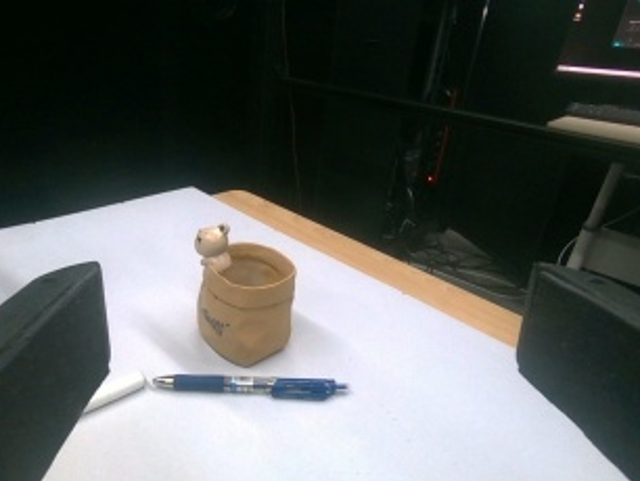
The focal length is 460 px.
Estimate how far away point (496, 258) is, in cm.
187.3
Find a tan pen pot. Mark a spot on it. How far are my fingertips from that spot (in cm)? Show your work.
Where the fingertips would meet: pixel (298, 277), depth ≈ 11.2 cm
Tan pen pot: pixel (247, 293), depth ≈ 33.8 cm
Ahead = object depth - fingertip depth = 33.8 - 11.2 = 22.6 cm
Right of the fingertips ≈ -2.0 cm
Down from the fingertips ≈ 2.5 cm
Distance = √(ahead² + right² + down²) = √(22.6² + (-2.0)² + 2.5²) = 22.8 cm
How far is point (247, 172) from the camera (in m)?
1.636
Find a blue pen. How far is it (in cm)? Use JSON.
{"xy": [308, 390], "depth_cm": 34.6}
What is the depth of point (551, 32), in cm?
165.6
